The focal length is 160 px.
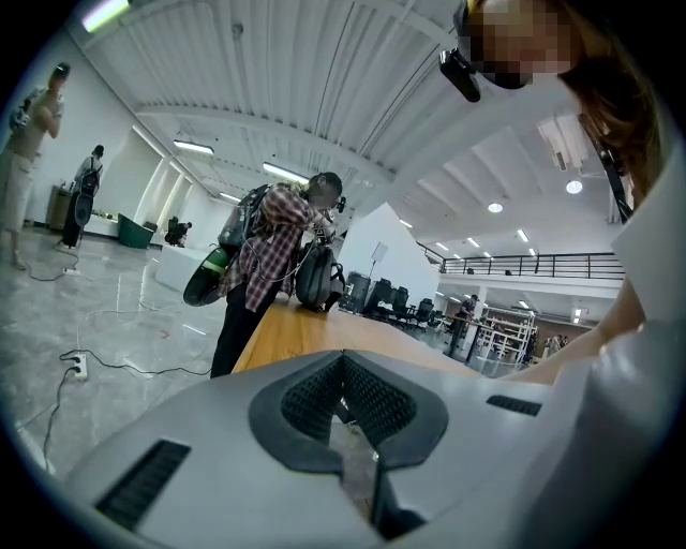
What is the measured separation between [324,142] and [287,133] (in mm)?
574

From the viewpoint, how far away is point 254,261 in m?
0.728

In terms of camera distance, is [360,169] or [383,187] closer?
[360,169]

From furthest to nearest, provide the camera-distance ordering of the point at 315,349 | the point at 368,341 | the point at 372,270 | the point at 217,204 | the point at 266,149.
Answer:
the point at 217,204
the point at 372,270
the point at 266,149
the point at 368,341
the point at 315,349

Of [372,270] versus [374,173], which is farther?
[372,270]

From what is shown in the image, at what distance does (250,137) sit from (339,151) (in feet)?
5.990

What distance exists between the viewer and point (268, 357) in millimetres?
331

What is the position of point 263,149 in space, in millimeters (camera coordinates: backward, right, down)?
(-2624, -1601, -2479)

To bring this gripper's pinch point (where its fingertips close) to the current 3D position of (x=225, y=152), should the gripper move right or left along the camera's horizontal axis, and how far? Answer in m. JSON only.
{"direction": "left", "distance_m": 2.798}

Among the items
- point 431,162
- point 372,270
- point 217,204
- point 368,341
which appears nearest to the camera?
point 368,341

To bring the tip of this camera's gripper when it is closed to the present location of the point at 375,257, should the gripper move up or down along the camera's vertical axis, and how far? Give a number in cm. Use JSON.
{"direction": "up", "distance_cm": 37.6}

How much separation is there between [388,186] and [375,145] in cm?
73.7

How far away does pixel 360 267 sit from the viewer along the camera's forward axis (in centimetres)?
414.7

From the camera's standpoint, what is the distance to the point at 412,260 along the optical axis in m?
5.003

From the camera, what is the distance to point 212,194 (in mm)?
5009

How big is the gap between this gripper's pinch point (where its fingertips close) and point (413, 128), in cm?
245.8

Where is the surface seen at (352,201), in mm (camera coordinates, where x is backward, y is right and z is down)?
(-3836, 236, -1772)

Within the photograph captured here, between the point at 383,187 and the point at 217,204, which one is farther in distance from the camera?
the point at 217,204

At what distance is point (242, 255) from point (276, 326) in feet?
1.377

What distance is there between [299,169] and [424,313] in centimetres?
566.8

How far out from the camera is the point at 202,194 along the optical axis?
188.23 inches

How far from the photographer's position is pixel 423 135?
1.555 meters

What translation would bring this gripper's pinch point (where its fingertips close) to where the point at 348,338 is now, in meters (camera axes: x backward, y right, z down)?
(-0.572, 0.020, 0.237)

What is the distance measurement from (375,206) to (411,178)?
1229 mm

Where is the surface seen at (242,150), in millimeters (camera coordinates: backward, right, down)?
(-2723, -2179, -2661)

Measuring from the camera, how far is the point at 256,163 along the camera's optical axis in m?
3.159

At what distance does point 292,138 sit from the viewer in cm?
199.1
